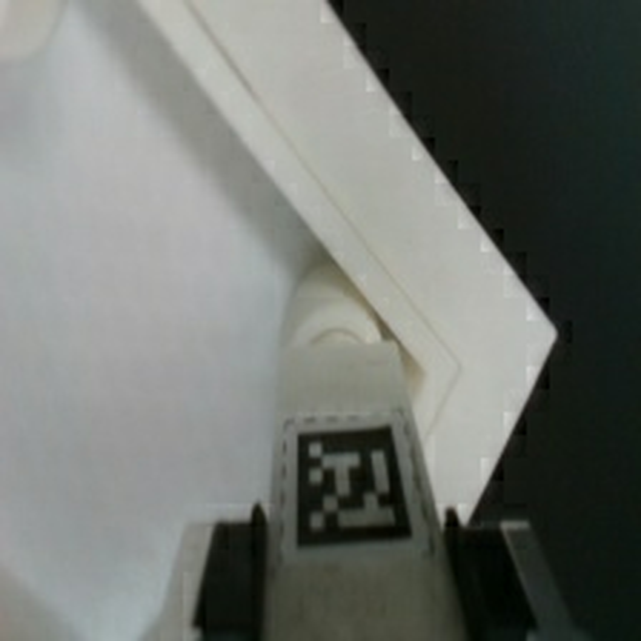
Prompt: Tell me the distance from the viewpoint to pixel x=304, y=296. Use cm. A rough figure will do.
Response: 14 centimetres

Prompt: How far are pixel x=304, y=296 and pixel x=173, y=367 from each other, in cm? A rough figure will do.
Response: 5 centimetres

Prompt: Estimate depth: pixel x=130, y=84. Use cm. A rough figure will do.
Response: 13 centimetres

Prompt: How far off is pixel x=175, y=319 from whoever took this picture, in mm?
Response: 148 millimetres

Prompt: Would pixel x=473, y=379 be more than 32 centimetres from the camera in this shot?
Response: no

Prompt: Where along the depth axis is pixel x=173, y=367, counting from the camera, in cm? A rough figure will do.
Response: 15 centimetres

